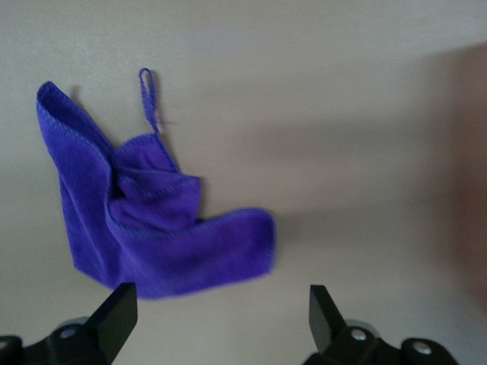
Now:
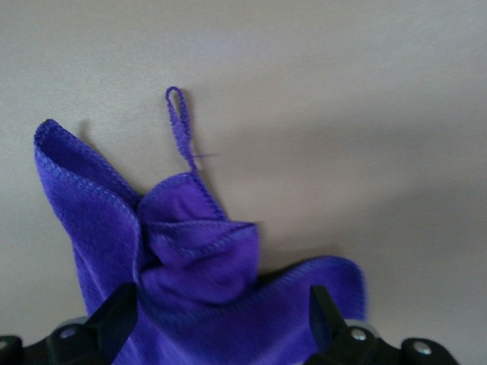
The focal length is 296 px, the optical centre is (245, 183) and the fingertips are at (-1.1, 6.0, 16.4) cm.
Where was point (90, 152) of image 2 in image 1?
[78, 110]
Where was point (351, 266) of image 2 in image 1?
[268, 217]
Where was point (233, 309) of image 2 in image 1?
[175, 235]
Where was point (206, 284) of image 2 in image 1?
[158, 215]
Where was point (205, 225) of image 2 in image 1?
[162, 174]
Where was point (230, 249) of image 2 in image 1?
[179, 194]
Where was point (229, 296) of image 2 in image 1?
[174, 226]
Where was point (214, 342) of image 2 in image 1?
[159, 254]
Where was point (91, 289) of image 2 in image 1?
[72, 214]
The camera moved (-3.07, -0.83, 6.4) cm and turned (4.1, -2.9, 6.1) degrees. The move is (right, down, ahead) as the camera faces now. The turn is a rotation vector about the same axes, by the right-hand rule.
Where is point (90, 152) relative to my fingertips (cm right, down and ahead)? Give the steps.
In image 1: (78, 110)
Lens distortion: small
Corrected for the turn = (78, 110) rotated by (-4.1, 2.9, -6.1) degrees = (94, 150)
Parallax in x = 94 − 90 = 4 px, too small to triangulate
Depth by eye ≈ 17.2 cm
Right of the camera = (x − centre x) × depth ÷ focal length = (90 − 245) × 17.2 ÷ 296 = -9.0 cm
Down from the camera = (y − centre y) × depth ÷ focal length = (152 − 183) × 17.2 ÷ 296 = -1.8 cm
From the fingertips = (right, down, depth) − fingertips = (-9.0, -1.8, 17.2) − (-1.1, 6.0, 16.4) = (-7.9, -7.8, 0.8) cm
Between the fingers? no
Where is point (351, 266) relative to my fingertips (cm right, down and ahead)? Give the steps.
In image 1: (268, 217)
Lens distortion: small
Corrected for the turn = (268, 217) rotated by (-4.1, 2.9, -6.1) degrees = (288, 235)
Parallax in x = 288 − 351 = -63 px
Pixels from centre = 288 − 245 = 43 px
Depth = (focal length × move right − pixels from centre × move ahead) ÷ parallax = (296 × (-3.07) − 43 × 6.4) ÷ (-63) = (-908.72 − 275.2) ÷ (-63) = -1183.92 ÷ (-63) = 18.8 cm
Right of the camera = (x − centre x) × depth ÷ focal length = (351 − 245) × 18.8 ÷ 296 = 6.7 cm
Down from the camera = (y − centre y) × depth ÷ focal length = (266 − 183) × 18.8 ÷ 296 = 5.3 cm
From the fingertips = (right, down, depth) − fingertips = (6.7, 5.3, 18.8) − (-1.1, 6.0, 16.4) = (7.8, -0.7, 2.4) cm
Between the fingers? no
